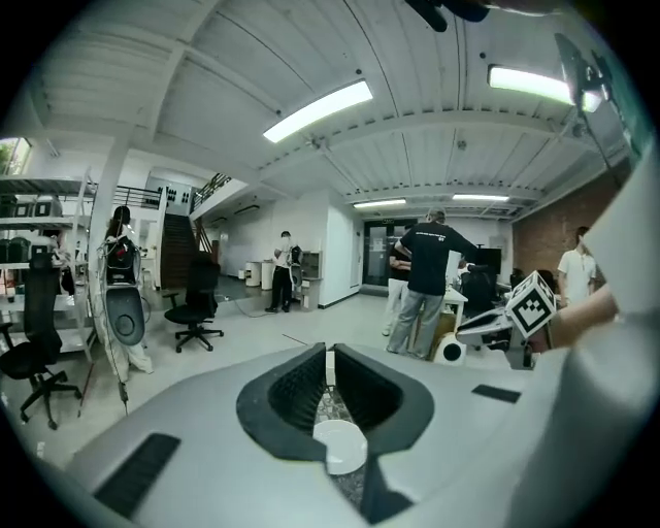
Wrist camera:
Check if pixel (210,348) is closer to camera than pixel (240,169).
Yes
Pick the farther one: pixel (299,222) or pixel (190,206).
Pixel (190,206)
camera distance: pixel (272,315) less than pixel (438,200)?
Yes
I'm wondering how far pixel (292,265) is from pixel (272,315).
3.5 feet
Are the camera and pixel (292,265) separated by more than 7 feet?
Yes
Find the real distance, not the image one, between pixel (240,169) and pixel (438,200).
15.5 feet
